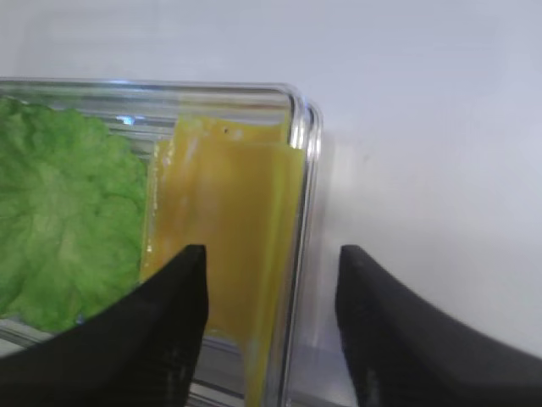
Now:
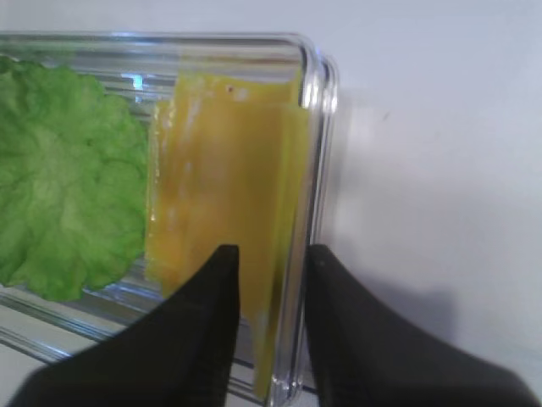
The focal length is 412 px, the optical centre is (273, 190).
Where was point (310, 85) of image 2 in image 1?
[297, 127]
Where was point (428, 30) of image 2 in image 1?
[399, 82]
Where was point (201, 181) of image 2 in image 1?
[196, 213]
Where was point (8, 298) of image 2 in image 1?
[2, 330]
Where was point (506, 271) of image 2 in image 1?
[477, 297]
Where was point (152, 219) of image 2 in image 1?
[149, 249]
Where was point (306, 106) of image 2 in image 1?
[294, 145]
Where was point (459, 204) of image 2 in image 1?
[432, 235]
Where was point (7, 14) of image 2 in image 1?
[14, 61]
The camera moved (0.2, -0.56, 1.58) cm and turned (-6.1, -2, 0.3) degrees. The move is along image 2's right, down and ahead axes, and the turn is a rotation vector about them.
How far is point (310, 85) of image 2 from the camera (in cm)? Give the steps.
In image 1: (297, 127)
Lens distortion: small
Corrected for the turn = (297, 127) rotated by (6.1, 2, -0.3) degrees = (312, 81)
Disparity in y = 81 − 85 = -4 px, too small to triangulate
Depth by eye ≈ 12.6 cm
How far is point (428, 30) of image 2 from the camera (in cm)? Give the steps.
In image 1: (399, 82)
Lens distortion: small
Corrected for the turn = (399, 82) rotated by (6.1, 2, -0.3) degrees = (419, 31)
Disparity in x = 419 − 428 = -9 px, too small to triangulate
Depth by eye ≈ 17.2 cm
